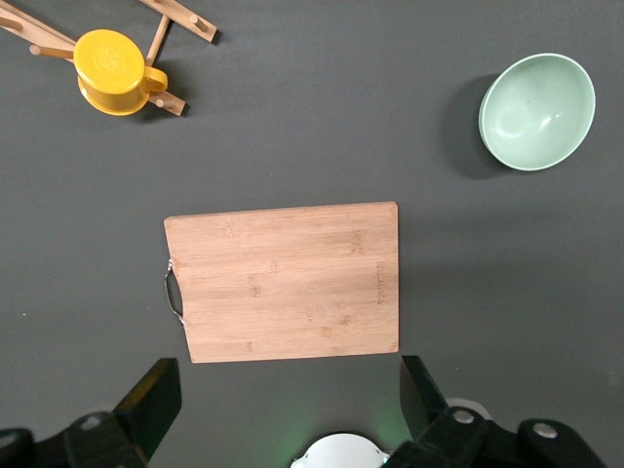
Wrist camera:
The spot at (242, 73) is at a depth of 48.9cm.
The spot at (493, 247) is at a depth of 55.3cm.
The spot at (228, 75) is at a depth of 49.0cm.
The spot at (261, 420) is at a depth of 64.3cm.
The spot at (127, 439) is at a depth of 9.2cm.
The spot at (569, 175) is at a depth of 52.3cm.
